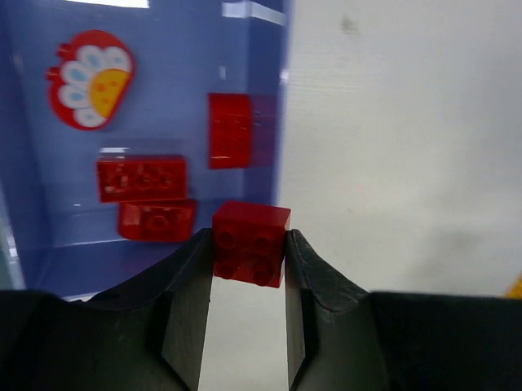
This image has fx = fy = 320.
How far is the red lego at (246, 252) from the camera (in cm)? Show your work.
Physical size ≈ 3.6 cm
Opposite edges: (242, 281), (253, 203)
Size in pixels = sqrt((253 - 242)^2 + (281 - 203)^2) = 79 px
Distance = focal length * physical size / size in pixels = 320 * 3.6 / 79 = 14.6 cm
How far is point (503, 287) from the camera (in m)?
0.497
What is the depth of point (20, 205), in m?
0.195
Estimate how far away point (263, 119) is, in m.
0.229
